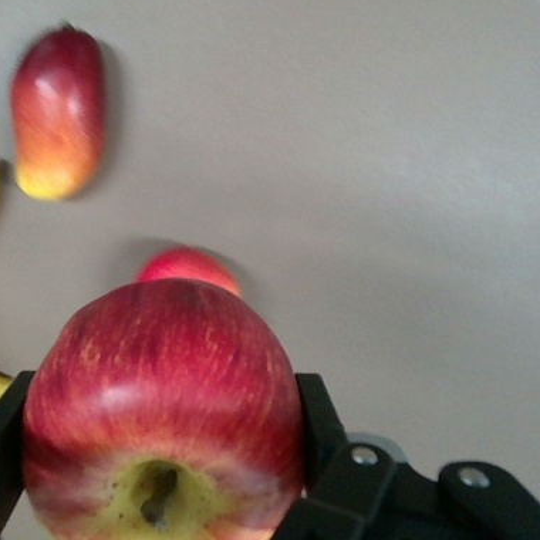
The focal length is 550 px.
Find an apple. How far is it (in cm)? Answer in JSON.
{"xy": [162, 418], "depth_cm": 11.6}
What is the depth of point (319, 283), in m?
0.441
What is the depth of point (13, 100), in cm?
37.8
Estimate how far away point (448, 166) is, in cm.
42.9
